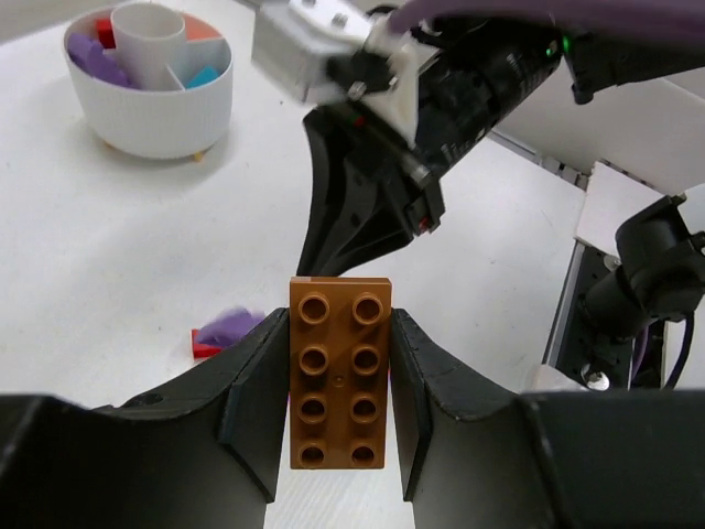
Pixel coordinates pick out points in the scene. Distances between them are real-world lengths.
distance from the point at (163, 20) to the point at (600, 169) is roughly 60.7 cm
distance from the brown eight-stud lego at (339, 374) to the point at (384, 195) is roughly 12.1 cm
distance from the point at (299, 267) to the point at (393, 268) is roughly 17.1 cm
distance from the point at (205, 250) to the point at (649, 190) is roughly 63.6 cm
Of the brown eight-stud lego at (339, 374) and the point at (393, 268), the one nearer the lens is the brown eight-stud lego at (339, 374).
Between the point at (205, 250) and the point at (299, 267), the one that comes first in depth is the point at (299, 267).
